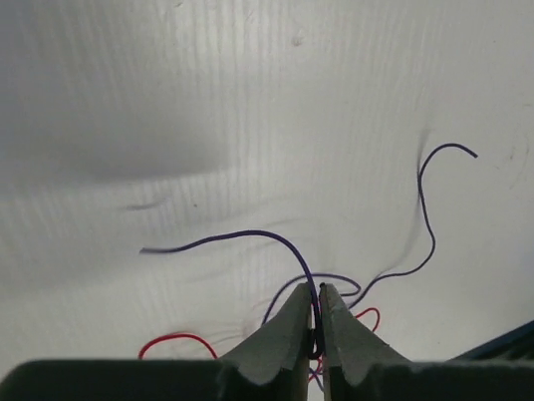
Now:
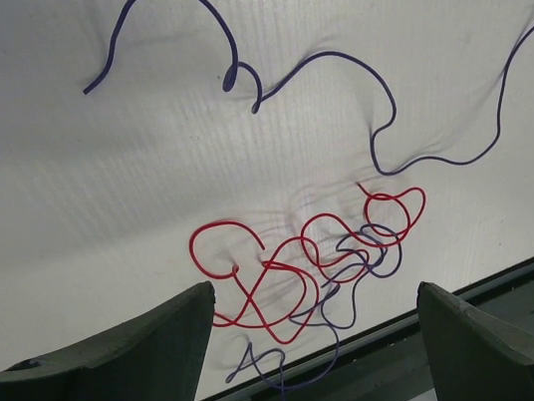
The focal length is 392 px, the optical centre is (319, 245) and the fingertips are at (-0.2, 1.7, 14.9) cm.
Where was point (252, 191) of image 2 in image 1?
[212, 306]
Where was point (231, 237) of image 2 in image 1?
[182, 349]
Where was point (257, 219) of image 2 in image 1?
[212, 331]
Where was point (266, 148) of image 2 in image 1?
[234, 281]
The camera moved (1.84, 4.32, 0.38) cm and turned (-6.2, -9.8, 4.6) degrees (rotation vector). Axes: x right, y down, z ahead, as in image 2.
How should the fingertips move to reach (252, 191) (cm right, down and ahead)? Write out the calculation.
Same point in image 1: (212, 306)
Lens distortion: small
Corrected for the turn = (212, 306) rotated by (6.2, 9.8, -4.6) degrees = (286, 267)
Parallax in y = 267 - 191 = 76 px
Pixels from centre = 267 - 245 = 22 px
Depth = (focal length * move down - pixels from centre * move ahead) / parallax = (392 * 4.32 - 22 * 0.38) / 76 = (1693.44 - 8.36) / 76 = 1685.08 / 76 = 22.2 cm
Right of the camera = (x - centre x) * depth / focal length = (252 - 319) * 22.2 / 392 = -3.8 cm
Down from the camera = (y - centre y) * depth / focal length = (191 - 245) * 22.2 / 392 = -3.1 cm
From the fingertips = (right, down, depth) - fingertips = (-3.8, -3.1, 22.2) - (-0.2, 1.7, 14.9) = (-3.6, -4.8, 7.3) cm
If I closed now, would that point be between the fingertips? no
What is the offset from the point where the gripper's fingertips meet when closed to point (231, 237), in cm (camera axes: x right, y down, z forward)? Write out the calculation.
Same point in image 1: (182, 349)
Lens distortion: small
Corrected for the turn = (182, 349) rotated by (6.2, 9.8, -4.6) degrees = (262, 309)
Parallax in y = 309 - 237 = 72 px
Pixels from centre = 309 - 245 = 64 px
Depth = (focal length * move down - pixels from centre * move ahead) / parallax = (392 * 4.32 - 64 * 0.38) / 72 = (1693.44 - 24.32) / 72 = 1669.12 / 72 = 23.2 cm
Right of the camera = (x - centre x) * depth / focal length = (231 - 319) * 23.2 / 392 = -5.2 cm
Down from the camera = (y - centre y) * depth / focal length = (237 - 245) * 23.2 / 392 = -0.5 cm
From the fingertips = (right, down, depth) - fingertips = (-5.2, -0.5, 23.2) - (-0.2, 1.7, 14.9) = (-5.0, -2.2, 8.3) cm
If I closed now, would that point be between the fingertips? no
